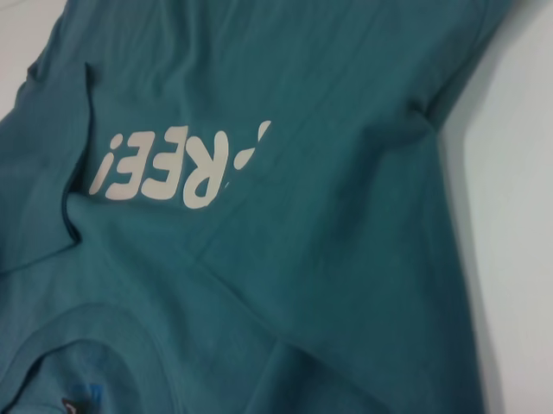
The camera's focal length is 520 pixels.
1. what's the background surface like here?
it's a plain, whitish surface.
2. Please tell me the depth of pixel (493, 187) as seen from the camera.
230 mm
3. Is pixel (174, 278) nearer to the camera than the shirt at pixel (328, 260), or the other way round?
the shirt at pixel (328, 260)
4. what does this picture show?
a close-up of a teal shirt with pale printed letters, lying somewhat folded on a light surface.
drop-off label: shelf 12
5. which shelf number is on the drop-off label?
shelf 12
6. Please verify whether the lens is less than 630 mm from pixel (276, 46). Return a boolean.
true
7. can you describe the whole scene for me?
a teal shirt is laid out on a pale surface, filling most of the view. it has light-coloured lettering that shows up upside down, with part of it hidden by a fold. a sleeve is at the left and the curved neckline is at the bottom left.
